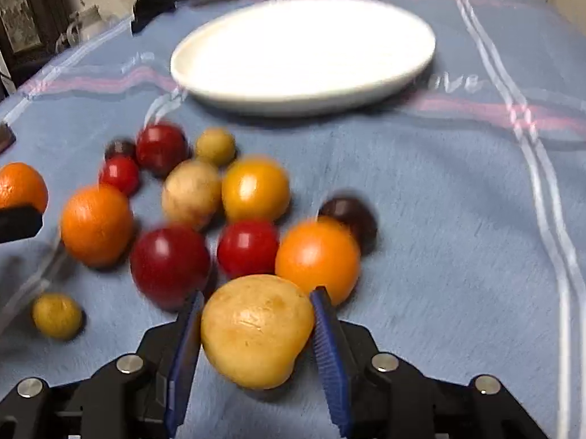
What's the range from the camera to the small yellow fruit @ column 57, row 315? Tell me briefly. The small yellow fruit @ column 57, row 315 has a depth from the camera of 6.2 in.
What's the range from the camera to the white plate? Tell me briefly. The white plate has a depth from the camera of 13.3 in.
What's the range from the camera to the pale yellow fruit @ column 257, row 338? Tell me briefly. The pale yellow fruit @ column 257, row 338 has a depth from the camera of 3.9 in.
